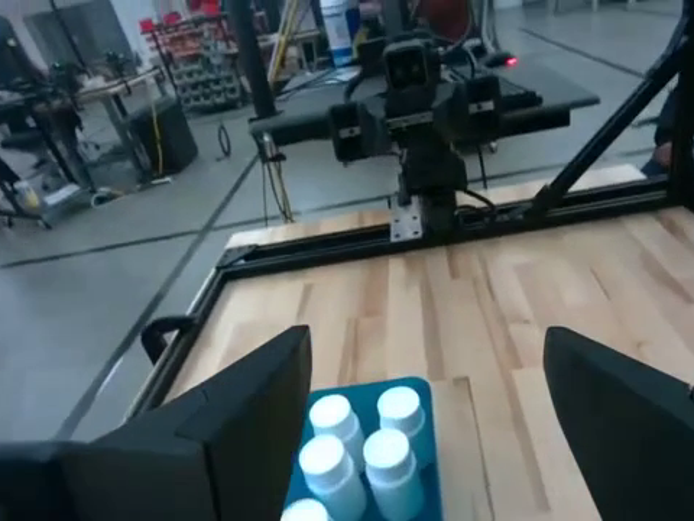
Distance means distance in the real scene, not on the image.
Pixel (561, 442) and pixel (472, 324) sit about 18 centimeters from each other.
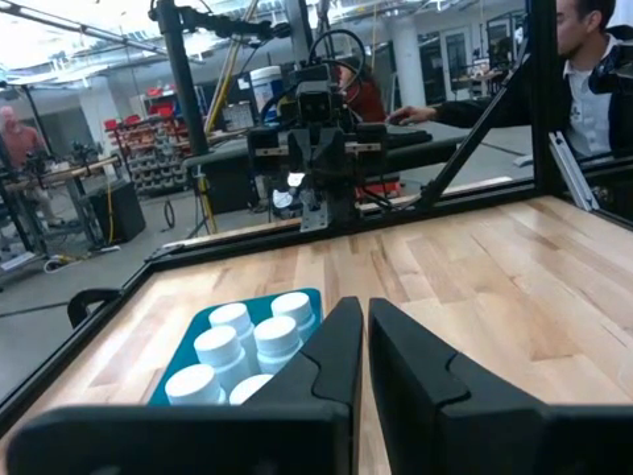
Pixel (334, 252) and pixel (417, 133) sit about 54 centimeters from each other.
